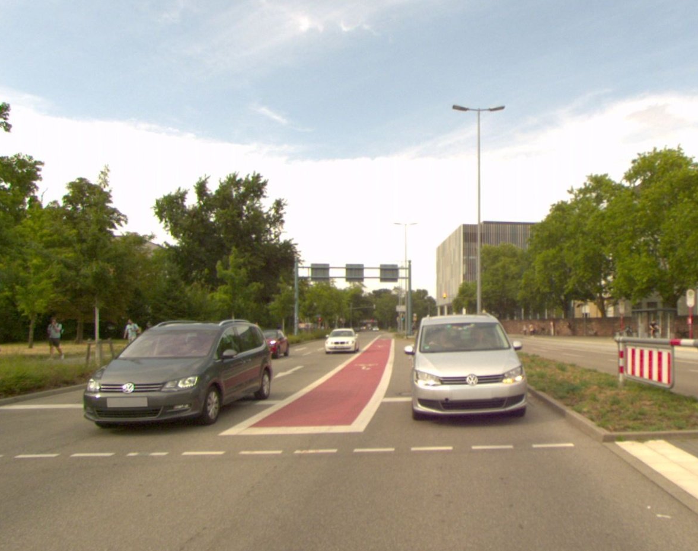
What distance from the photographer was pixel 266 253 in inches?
2473

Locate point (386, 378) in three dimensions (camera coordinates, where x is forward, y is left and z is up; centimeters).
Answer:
(1608, -124, -313)

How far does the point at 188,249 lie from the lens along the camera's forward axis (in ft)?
193

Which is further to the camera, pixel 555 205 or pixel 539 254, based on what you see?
pixel 555 205

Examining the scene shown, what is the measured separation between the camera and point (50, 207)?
1567 inches

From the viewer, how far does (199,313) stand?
52828 millimetres

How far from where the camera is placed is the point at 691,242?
3746 cm

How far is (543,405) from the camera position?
9.19 m

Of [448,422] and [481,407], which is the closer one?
[448,422]

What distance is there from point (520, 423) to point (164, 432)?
5.43 meters

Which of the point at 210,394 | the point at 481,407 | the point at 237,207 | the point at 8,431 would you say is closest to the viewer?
the point at 481,407

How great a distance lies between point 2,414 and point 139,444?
215 inches

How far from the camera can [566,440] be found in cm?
695

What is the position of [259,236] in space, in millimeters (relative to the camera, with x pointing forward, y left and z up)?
(60639, 8846, 3964)

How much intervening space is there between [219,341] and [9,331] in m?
38.9

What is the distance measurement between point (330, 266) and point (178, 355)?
42233 mm

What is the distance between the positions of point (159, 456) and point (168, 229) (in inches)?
2199

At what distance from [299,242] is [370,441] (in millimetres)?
56193

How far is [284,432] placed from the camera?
8.62 m

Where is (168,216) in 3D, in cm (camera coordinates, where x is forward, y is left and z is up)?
(5973, 1755, 572)

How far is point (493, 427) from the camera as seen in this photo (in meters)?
8.02

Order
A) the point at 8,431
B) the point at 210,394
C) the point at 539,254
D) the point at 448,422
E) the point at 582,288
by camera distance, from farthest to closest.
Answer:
the point at 539,254 → the point at 582,288 → the point at 8,431 → the point at 210,394 → the point at 448,422

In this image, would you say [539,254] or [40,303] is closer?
[40,303]
